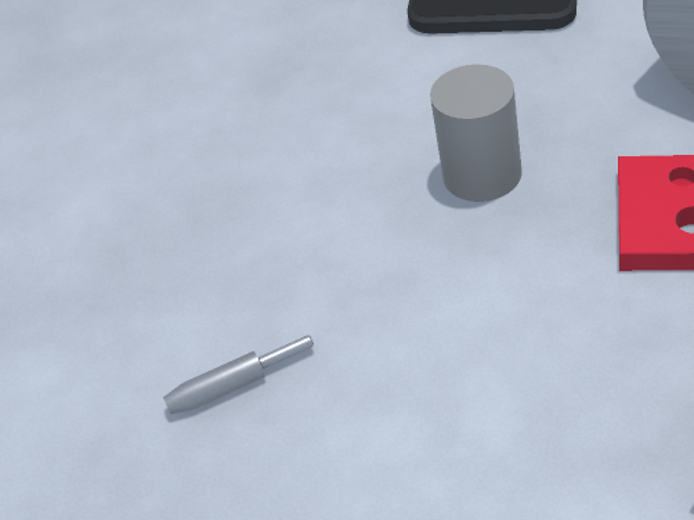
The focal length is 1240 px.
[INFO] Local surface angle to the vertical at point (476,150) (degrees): 0 degrees
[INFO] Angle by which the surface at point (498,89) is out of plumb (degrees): 90 degrees
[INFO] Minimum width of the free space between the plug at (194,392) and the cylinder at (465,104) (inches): 3 inches
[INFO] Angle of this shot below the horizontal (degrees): 46 degrees
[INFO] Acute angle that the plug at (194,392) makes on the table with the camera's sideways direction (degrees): 24 degrees
